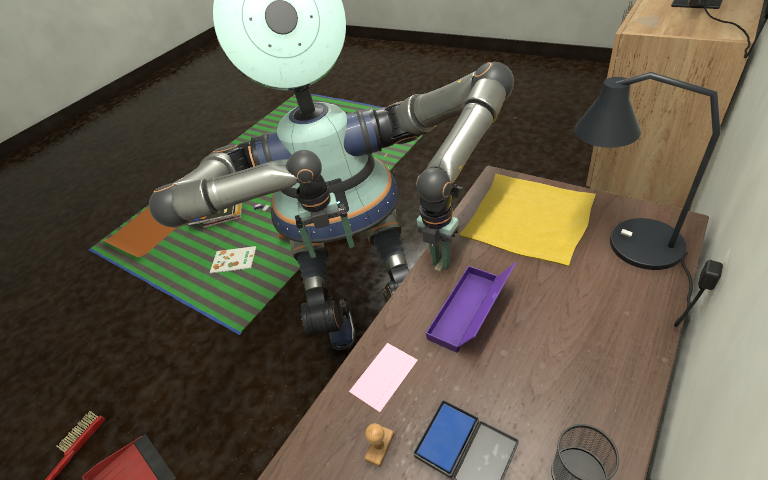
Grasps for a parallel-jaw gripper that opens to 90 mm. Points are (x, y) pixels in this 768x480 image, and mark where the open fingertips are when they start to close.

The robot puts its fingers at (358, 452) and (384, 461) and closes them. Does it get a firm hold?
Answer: No

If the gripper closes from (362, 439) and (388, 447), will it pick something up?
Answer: Yes

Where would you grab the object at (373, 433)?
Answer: [[362, 445], [390, 432]]

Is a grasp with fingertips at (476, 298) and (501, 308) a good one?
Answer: Yes

